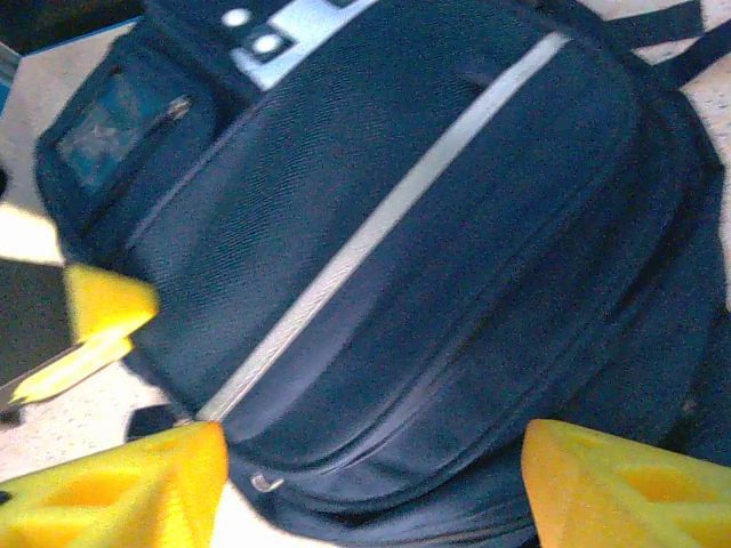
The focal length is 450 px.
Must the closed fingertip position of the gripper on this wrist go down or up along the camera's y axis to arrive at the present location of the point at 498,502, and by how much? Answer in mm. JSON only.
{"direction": "down", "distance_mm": 52}

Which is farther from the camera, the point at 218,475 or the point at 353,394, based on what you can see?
the point at 353,394

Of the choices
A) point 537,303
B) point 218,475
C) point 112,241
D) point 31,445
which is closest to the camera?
point 218,475

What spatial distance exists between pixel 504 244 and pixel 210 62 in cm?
21.4

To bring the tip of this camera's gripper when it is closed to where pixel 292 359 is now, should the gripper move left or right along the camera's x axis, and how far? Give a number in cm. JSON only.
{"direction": "left", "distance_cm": 3.2}

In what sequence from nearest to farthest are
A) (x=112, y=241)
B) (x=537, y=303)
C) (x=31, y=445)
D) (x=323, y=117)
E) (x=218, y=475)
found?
(x=218, y=475), (x=537, y=303), (x=323, y=117), (x=112, y=241), (x=31, y=445)

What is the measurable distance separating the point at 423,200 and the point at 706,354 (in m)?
0.14

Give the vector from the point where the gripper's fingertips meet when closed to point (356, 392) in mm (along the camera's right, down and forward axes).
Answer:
(-5, 9, 80)

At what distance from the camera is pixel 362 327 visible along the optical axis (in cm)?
17.7

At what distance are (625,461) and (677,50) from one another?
0.30 metres

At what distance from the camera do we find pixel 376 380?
171 mm

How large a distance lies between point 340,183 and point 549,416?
127 millimetres

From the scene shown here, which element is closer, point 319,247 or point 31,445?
point 319,247

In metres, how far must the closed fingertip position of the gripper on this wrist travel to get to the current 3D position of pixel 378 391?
0.08

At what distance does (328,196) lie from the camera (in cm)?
19.7

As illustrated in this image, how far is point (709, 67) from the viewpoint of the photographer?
0.26 metres

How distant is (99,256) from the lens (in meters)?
0.25

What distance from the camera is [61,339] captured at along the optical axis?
179mm

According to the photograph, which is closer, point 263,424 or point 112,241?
point 263,424

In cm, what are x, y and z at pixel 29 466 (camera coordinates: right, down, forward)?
(-30.1, 16.7, 39.4)

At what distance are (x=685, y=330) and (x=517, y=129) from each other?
0.11 meters

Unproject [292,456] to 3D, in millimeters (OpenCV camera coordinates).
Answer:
(-30, 71, 179)

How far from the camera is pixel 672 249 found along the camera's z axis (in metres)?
0.18

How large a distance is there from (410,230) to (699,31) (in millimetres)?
238

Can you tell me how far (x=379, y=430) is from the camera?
0.552 feet

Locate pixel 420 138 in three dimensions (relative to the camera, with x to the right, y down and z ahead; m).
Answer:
(0.023, -0.060, 0.190)

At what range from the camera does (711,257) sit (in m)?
0.19
